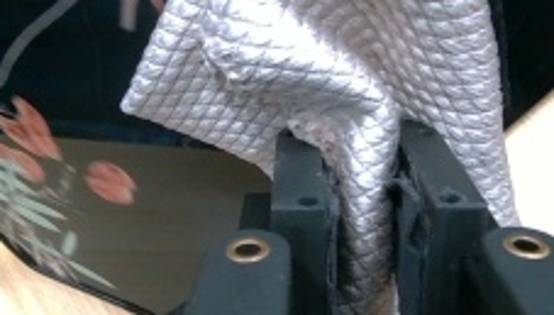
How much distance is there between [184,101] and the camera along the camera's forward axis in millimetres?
96

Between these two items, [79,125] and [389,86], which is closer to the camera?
[389,86]

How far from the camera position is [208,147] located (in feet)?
0.426

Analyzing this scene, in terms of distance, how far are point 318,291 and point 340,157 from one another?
0.081ft

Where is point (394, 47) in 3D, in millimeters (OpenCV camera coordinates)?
(19, -18, 85)

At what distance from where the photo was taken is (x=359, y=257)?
0.090 metres

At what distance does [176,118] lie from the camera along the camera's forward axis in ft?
0.321

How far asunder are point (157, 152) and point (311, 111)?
0.064 m

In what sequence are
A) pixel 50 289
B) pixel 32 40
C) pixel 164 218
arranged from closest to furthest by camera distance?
pixel 32 40 < pixel 164 218 < pixel 50 289

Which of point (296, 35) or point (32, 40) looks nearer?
point (296, 35)

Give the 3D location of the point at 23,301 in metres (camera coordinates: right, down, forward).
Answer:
(-0.101, 0.057, 0.222)

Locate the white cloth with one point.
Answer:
(342,40)

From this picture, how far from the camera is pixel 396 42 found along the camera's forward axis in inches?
3.29

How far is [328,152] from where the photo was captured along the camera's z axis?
93mm

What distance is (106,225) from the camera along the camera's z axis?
184 mm

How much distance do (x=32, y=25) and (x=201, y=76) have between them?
0.220 ft

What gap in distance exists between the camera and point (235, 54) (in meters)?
0.083
